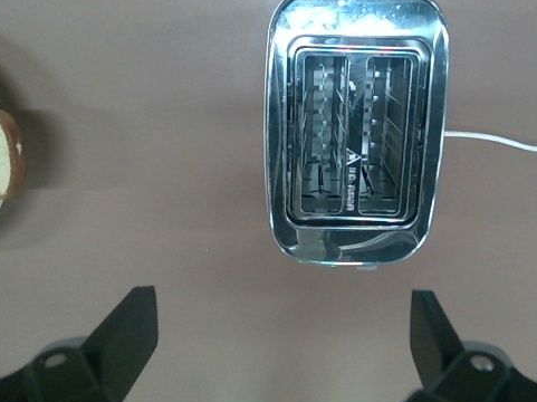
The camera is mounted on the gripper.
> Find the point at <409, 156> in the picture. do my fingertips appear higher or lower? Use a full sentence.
The fingertips are lower in the picture.
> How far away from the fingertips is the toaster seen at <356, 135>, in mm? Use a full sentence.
Right now, the toaster seen at <356, 135> is 236 mm from the gripper tips.
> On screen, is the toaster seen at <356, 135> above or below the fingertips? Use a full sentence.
The toaster seen at <356, 135> appears above the fingertips in the photo.
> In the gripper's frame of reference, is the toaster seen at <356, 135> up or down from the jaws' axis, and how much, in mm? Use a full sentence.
In the gripper's own frame, the vertical correction needed to align with the toaster seen at <356, 135> is 40 mm up.
